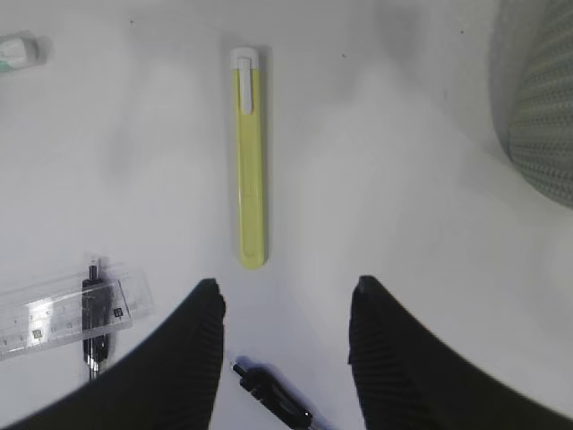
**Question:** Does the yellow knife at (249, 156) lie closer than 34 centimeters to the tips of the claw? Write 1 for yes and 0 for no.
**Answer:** 1

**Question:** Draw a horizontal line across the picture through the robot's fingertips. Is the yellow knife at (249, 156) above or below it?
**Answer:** above

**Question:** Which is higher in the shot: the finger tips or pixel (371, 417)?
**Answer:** the finger tips

